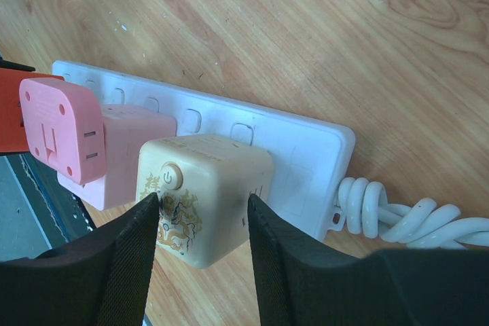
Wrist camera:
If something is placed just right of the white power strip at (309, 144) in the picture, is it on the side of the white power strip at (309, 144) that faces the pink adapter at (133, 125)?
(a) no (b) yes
a
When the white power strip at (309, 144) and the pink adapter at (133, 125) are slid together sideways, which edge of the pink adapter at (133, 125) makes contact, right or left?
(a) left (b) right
b
